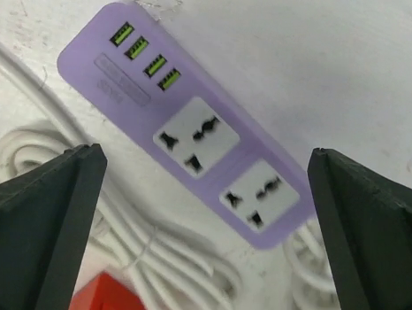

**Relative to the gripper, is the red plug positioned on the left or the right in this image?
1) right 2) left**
2) left

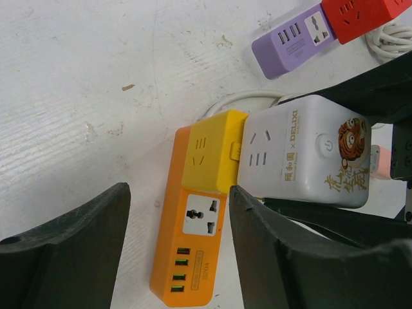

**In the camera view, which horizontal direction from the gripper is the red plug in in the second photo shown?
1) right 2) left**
1) right

